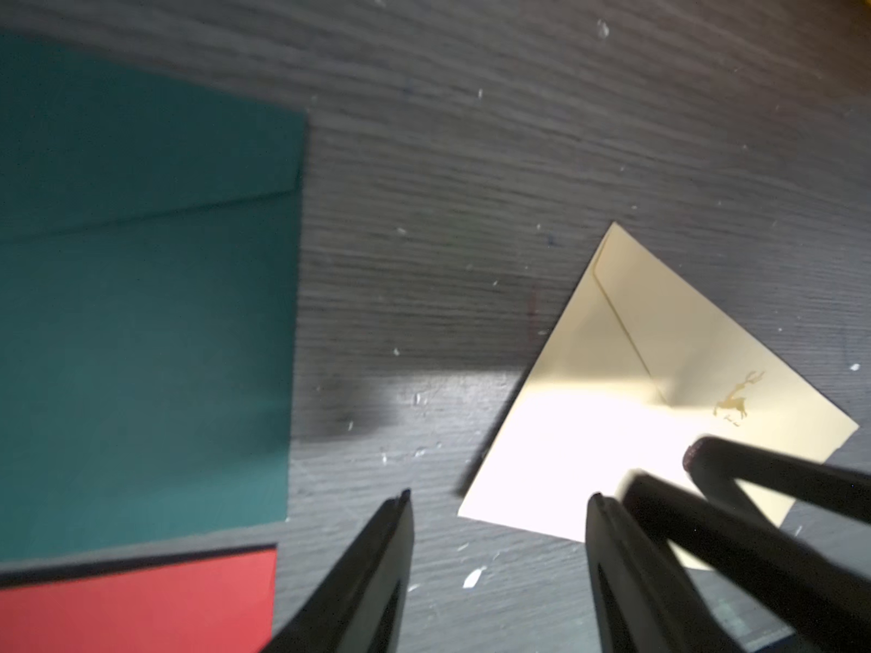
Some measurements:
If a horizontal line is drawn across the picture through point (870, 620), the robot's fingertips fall above it.
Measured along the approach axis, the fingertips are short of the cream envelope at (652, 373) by 6.0 centimeters.
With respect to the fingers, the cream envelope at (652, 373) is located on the right.
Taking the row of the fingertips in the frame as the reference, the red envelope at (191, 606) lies below it.
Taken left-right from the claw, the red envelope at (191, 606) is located 8.9 centimeters to the left.
